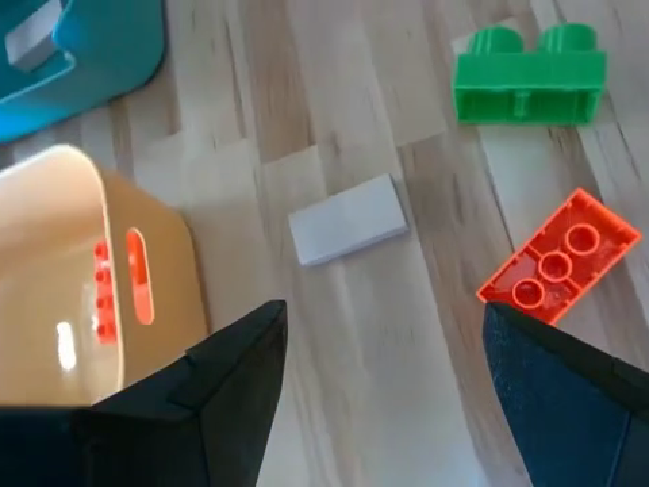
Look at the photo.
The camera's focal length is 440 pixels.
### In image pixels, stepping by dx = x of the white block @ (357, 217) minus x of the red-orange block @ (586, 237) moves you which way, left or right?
Left.

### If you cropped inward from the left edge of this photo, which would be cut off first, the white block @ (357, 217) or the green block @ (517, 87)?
The white block.

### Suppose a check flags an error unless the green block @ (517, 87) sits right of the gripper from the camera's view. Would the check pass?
Yes.

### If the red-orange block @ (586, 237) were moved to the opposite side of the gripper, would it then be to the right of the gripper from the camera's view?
No.

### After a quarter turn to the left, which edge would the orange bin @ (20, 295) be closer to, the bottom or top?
Bottom.

